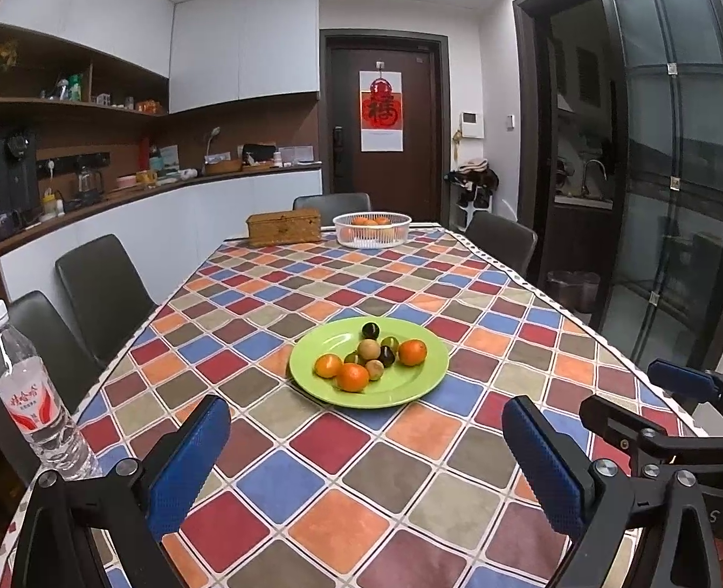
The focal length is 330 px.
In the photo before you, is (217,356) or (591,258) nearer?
(217,356)

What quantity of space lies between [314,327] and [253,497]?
1.116ft

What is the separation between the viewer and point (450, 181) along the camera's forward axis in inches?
93.91

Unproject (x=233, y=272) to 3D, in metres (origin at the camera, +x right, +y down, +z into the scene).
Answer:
(-0.351, -0.061, 0.866)

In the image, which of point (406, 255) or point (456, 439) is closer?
point (456, 439)

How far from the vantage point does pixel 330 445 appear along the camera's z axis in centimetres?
32.9

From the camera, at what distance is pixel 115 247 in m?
0.998

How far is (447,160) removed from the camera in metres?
2.348

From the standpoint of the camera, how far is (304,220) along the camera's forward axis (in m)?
1.100

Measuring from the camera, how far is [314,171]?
201.6 centimetres

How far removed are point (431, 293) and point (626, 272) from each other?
120.5 cm

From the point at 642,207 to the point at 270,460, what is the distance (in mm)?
1625

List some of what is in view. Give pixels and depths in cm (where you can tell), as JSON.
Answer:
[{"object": "white basket", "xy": [371, 239], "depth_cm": 100.4}, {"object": "water bottle", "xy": [31, 401]}, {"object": "green plate", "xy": [416, 389], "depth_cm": 38.5}, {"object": "wicker box", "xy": [284, 227], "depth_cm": 109.2}]

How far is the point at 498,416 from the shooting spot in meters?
0.355

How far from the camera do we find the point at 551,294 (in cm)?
209.3

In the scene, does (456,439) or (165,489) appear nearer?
(165,489)

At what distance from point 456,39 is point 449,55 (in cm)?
18.1

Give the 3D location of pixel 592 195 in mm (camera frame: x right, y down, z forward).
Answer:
(2127, -935, 2434)
